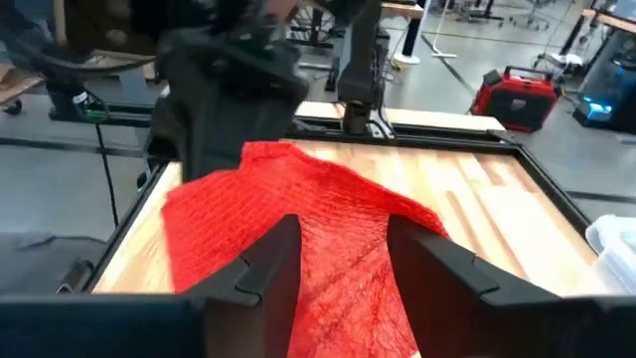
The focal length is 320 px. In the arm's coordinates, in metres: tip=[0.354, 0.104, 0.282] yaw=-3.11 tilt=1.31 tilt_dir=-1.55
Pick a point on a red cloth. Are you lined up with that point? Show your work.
Red cloth: at (224, 209)
Going straight down, the gripper lands at: (341, 272)
Error right in the picture ≈ -0.045 m
Error up in the picture ≈ 0.010 m
Picture right, in the arm's axes = (cos(yaw), sin(yaw)) = (cos(-3.11), sin(-3.11)) = (-1.000, -0.032)
Picture up, in the arm's axes = (-sin(yaw), cos(yaw)) = (0.032, -1.000)
Move = error right · picture right + error up · picture up = -0.045 · (-1.000, -0.032) + 0.010 · (0.032, -1.000) = (0.045, -0.009) m
New position = tip + move = (0.354, 0.104) + (0.045, -0.009) = (0.399, 0.095) m
Length of the move = √(0.045² + (-0.009)²) = 0.046 m
Lined up (within 0.02 m)? 0.046 ≥ 0.02, so no
